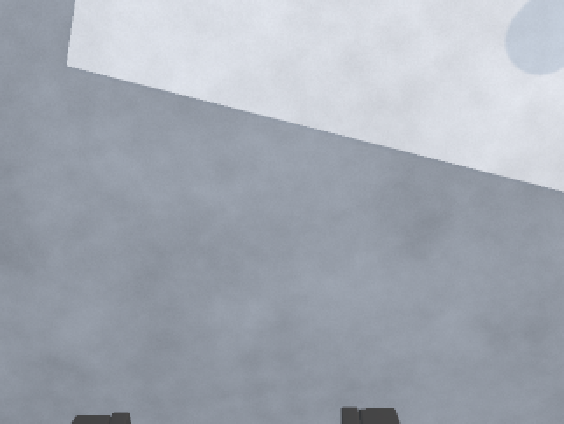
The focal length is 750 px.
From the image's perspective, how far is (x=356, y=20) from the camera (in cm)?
33.1

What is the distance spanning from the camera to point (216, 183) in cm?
37.3

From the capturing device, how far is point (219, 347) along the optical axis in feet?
1.385

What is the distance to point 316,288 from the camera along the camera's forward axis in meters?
0.401

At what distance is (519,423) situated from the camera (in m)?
0.442

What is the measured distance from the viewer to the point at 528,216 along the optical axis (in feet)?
1.235

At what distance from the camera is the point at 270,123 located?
1.171 ft

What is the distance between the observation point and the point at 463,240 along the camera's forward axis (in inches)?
15.13
